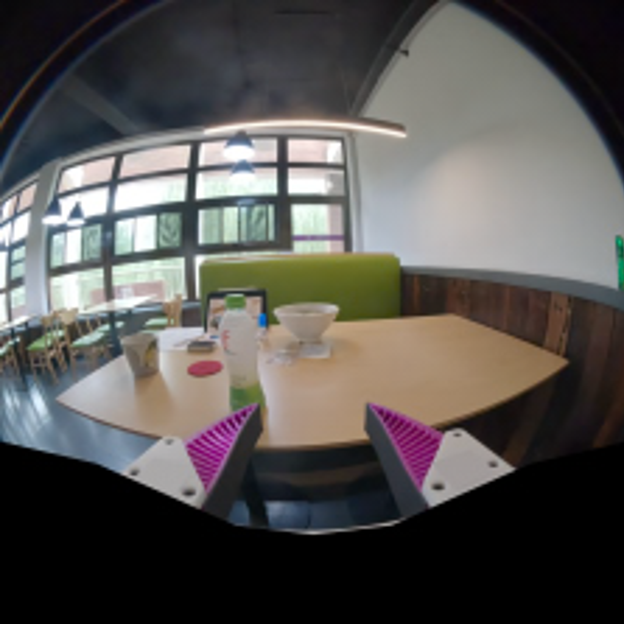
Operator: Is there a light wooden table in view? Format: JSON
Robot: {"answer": true}
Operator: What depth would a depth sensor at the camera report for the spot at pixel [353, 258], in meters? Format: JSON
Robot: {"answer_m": 1.52}
